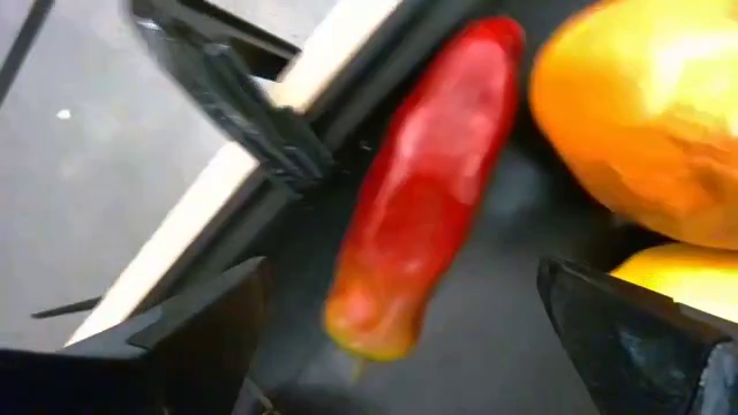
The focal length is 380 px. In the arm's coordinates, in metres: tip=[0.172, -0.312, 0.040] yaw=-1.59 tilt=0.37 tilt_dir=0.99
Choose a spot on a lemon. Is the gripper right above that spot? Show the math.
Lemon: pixel (680, 277)
Going straight down, the gripper lands at: (424, 255)
Gap right in the picture: about 0.070 m
Gap up in the picture: about 0.001 m
Picture right, in the arm's axes = (cos(yaw), sin(yaw)) = (cos(-1.59), sin(-1.59)) = (-0.019, -1.000)
Picture up, in the arm's axes = (-sin(yaw), cos(yaw)) = (1.000, -0.019)
Move = gap right * picture right + gap up * picture up = 0.070 * (-0.019, -1.000) + 0.001 * (1.000, -0.019) = (0.000, -0.070) m
Goal = tip + move = (0.172, -0.312) + (0.000, -0.070) = (0.172, -0.382) m
Distance to move = sqrt(0.000^2 + (-0.070)^2) = 0.070 m
Lined up (within 0.02 m)? 0.070 >= 0.02, so no
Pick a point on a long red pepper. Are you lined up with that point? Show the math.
Long red pepper: pixel (427, 183)
Going straight down, the gripper lands at: (424, 255)
Gap right in the picture: about 0.000 m
Gap up in the picture: about 0.024 m
Picture right, in the arm's axes = (cos(yaw), sin(yaw)) = (cos(-1.59), sin(-1.59)) = (-0.019, -1.000)
Picture up, in the arm's axes = (-sin(yaw), cos(yaw)) = (1.000, -0.019)
Move = gap right * picture right + gap up * picture up = 0.000 * (-0.019, -1.000) + 0.024 * (1.000, -0.019) = (0.024, 0.000) m
Goal = tip + move = (0.172, -0.312) + (0.024, 0.000) = (0.196, -0.312) m
Distance to move = sqrt(0.024^2 + 0.000^2) = 0.024 m
Lined up (within 0.02 m)? 0.024 >= 0.02, so no
